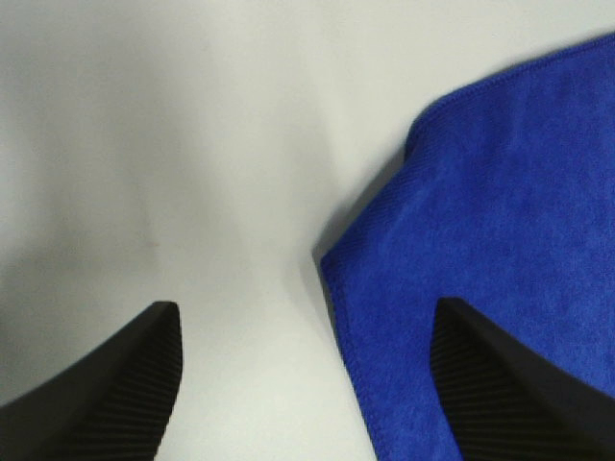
The remaining forward travel before the fingers are even with the royal-blue towel seen at (494,216) is 3.6 inches.
Lining my fingers up with the royal-blue towel seen at (494,216) takes a sideways move of 3.3 inches right.
